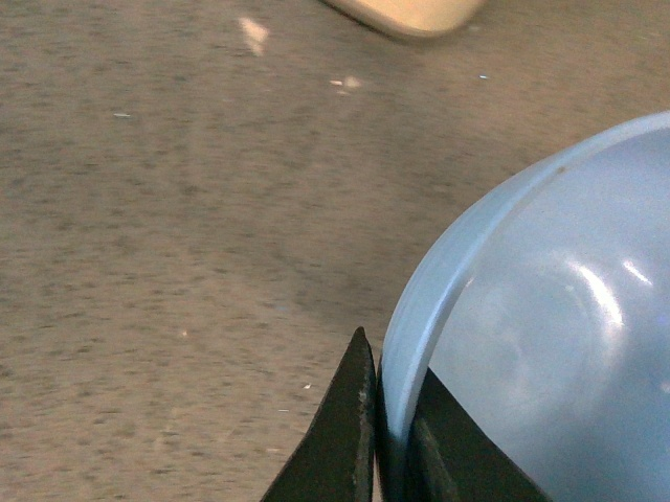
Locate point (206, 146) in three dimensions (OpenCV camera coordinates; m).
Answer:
(-0.060, -0.052, 0.196)

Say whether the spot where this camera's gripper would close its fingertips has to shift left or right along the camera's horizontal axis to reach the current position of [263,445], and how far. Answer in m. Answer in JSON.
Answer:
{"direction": "left", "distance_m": 0.040}

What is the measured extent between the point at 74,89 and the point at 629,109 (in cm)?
35.6

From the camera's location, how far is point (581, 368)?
140 mm

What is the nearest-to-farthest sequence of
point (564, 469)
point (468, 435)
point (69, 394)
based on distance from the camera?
point (468, 435)
point (564, 469)
point (69, 394)

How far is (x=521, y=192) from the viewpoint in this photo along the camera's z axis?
7.0cm

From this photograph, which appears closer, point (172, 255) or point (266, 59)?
point (172, 255)

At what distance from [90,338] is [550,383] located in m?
0.173

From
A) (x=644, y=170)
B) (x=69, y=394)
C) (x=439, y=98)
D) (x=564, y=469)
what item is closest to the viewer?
(x=644, y=170)

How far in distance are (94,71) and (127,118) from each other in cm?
2.5

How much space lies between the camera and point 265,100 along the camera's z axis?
210 millimetres

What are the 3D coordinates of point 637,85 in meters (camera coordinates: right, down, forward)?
(0.229, -0.130, 0.313)

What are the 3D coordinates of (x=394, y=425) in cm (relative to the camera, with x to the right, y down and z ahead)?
(1.0, 2.9, 7.1)

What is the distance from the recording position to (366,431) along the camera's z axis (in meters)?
0.068

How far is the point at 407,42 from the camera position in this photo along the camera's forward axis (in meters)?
0.246

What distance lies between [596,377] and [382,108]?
0.546 ft

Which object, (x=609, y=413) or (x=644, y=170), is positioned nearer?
(x=644, y=170)

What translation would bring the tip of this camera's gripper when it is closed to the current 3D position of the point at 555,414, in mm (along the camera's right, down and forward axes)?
(65, 31, 37)

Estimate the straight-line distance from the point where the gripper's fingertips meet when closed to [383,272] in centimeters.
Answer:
11.6

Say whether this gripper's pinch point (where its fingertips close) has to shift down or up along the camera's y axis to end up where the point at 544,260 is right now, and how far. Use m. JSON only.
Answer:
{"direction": "up", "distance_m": 0.020}

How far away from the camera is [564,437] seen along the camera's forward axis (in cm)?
13.8

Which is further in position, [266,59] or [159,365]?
[266,59]

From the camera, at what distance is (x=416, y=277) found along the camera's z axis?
90 mm

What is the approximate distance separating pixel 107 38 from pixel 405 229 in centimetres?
16.9

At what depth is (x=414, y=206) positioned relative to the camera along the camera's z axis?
0.749 ft

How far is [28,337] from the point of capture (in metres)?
0.160

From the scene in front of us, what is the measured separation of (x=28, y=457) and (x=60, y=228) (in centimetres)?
8.8
